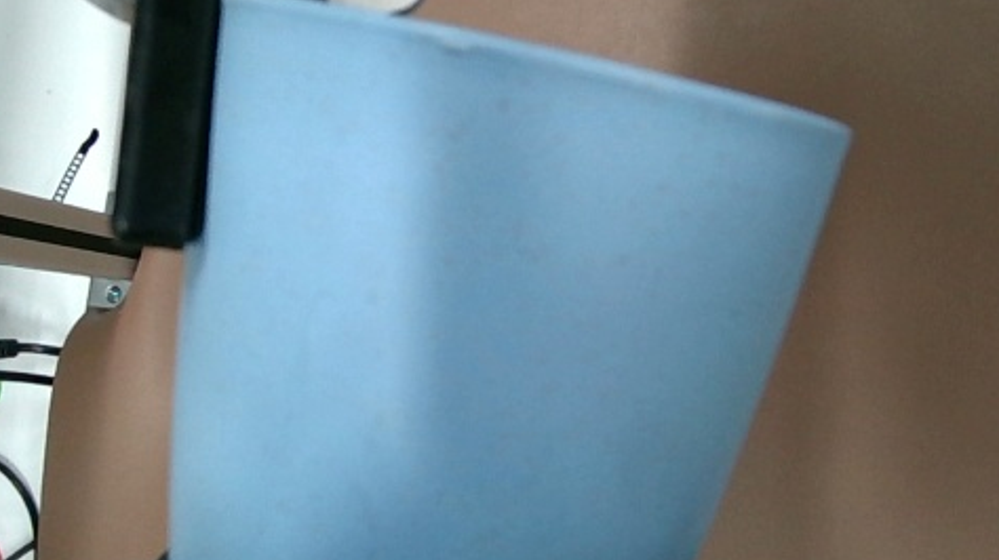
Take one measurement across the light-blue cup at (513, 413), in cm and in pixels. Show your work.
Real size ≈ 6.6 cm
Edge pixels: (179, 349), (736, 456)
Apparent size = sqrt((736 - 179)^2 + (456 - 349)^2) = 567 px
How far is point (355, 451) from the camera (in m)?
0.08
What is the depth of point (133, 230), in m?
0.08
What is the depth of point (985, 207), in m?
0.40
